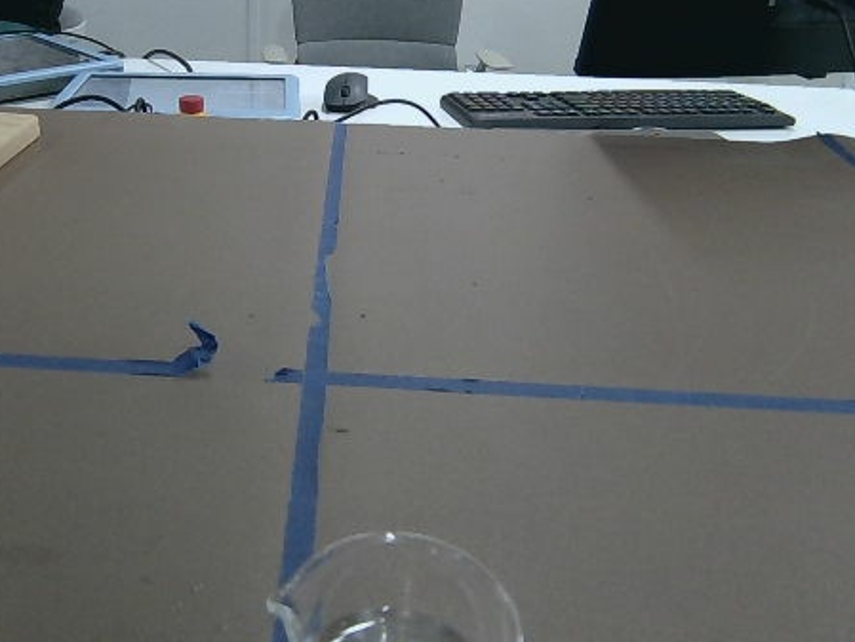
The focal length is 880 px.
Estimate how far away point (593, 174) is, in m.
0.648
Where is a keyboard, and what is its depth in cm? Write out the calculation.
Location: (684, 107)
Edges: (444, 109), (775, 109)
Apparent size = 775 - 444 = 331 px
Physical size ≈ 44.7 cm
Distance = focal length * physical size / apparent size = 880 * 44.7 / 331 = 118.8 cm
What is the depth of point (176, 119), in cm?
74.0
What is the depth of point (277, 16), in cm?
260.0
